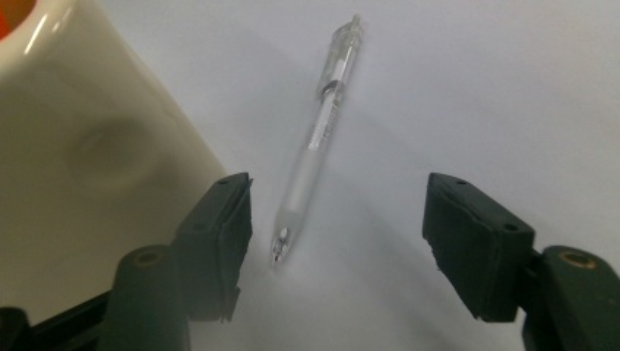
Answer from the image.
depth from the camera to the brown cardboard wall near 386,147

I'd need a view that shows the brown cardboard wall, and this one doesn't.

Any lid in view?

no

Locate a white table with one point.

496,88

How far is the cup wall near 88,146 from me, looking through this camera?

6.6 cm

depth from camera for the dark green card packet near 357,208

I can't find the dark green card packet in this picture.

